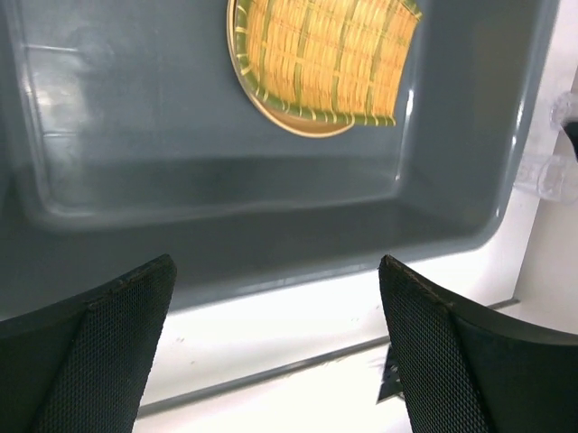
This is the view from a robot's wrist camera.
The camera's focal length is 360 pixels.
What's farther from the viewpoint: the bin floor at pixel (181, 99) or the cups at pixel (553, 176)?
The cups is more distant.
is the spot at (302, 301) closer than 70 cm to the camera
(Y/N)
Y
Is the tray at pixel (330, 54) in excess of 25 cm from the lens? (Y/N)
Y
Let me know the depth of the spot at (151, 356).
I'd estimate 12.4 cm.
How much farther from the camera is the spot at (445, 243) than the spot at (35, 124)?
It's 7.9 cm deeper.
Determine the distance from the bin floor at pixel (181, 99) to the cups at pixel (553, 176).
Straight line: 60.1 cm.
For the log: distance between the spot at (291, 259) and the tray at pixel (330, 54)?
Best guess: 22.2 cm.
